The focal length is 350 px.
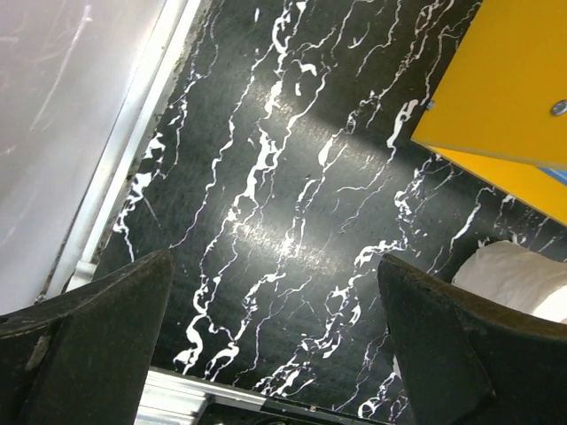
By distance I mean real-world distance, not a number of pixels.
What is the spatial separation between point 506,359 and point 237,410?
416 millimetres

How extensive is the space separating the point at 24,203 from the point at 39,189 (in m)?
0.01

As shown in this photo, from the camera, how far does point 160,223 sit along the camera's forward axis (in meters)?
0.32

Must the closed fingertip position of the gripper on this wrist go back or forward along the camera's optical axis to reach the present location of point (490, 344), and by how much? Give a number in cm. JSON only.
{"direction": "back", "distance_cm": 8.0}

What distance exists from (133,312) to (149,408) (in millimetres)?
341

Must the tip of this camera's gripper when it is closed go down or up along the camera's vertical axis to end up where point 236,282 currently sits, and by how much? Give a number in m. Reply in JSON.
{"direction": "down", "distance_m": 0.051}

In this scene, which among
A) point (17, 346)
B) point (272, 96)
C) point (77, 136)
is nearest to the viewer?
point (17, 346)

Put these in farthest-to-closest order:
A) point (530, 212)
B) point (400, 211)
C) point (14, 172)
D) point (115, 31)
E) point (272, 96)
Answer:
point (530, 212) → point (400, 211) → point (272, 96) → point (115, 31) → point (14, 172)

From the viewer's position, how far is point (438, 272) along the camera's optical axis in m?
0.41

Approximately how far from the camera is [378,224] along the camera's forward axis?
0.37m

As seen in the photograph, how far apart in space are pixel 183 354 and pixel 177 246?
12.6 cm

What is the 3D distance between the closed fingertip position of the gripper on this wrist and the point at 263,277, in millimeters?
219

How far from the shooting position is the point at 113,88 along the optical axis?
24.1cm

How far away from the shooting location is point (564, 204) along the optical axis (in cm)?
41.2

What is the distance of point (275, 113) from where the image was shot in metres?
0.32

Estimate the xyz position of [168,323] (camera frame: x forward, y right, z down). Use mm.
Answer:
(355, -111, 112)

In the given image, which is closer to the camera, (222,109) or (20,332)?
(20,332)

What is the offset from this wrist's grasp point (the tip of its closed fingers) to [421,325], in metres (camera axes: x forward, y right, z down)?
(-0.047, 0.044, 0.014)

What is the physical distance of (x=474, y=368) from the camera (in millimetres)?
74

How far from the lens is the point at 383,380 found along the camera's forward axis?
0.45 meters

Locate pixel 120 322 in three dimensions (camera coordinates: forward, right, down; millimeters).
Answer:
(102, -46, 32)

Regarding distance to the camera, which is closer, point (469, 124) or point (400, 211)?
point (469, 124)

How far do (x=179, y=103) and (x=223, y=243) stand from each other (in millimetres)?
135

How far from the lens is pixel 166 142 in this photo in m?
0.30

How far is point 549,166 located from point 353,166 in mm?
164

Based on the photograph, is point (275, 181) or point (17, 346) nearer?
point (17, 346)

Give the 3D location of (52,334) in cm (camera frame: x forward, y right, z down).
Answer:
(7.2, -4.7, 2.5)
